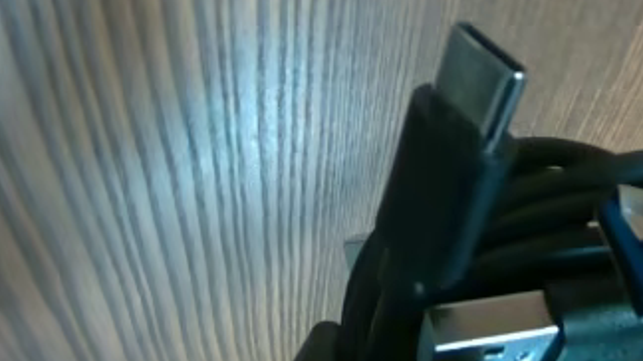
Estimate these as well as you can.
Does the camera see the surface at 399,280 from a shorter distance than the surface at 18,44? Return a boolean.
true
From the camera, how far is the surface at 318,118, in centimetres? Just the number.
24.2
The surface at 135,38: less than 10 cm from camera? Return a boolean.
false
What depth does the camera see the surface at 247,82 at, in centimetres? Just the number.
22.1
Find the depth of the surface at 628,64. Measure in centimetres. Just the number.
25.3
How far does the surface at 268,284 lie from the point of view of this shot, in centimetres? Just the number.
32.2
